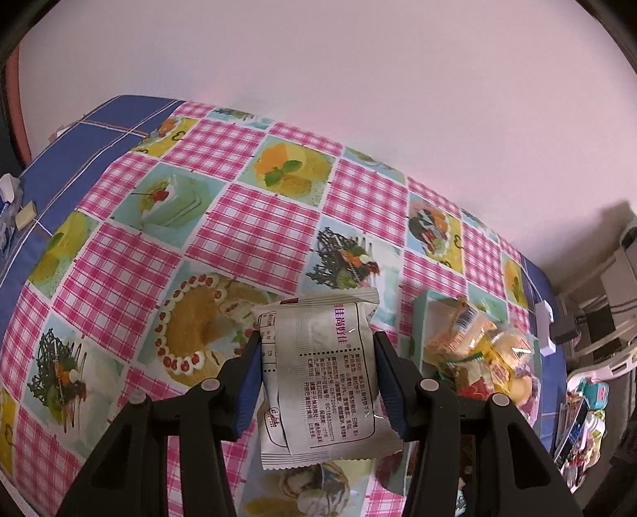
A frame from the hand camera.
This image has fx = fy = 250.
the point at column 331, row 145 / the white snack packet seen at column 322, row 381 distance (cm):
38.4
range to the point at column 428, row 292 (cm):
27.2
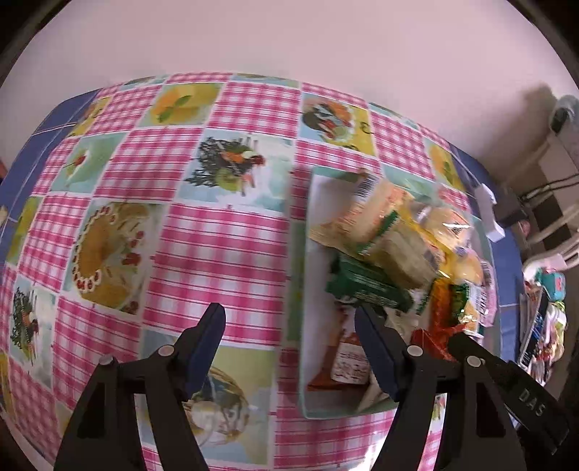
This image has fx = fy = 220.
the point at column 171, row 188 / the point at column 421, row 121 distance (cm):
49.1
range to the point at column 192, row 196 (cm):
21.1
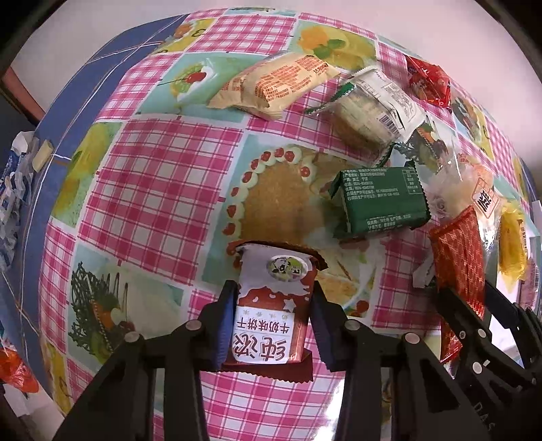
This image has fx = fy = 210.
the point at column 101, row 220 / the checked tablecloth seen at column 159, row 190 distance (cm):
6.1
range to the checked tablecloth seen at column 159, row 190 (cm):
13.7
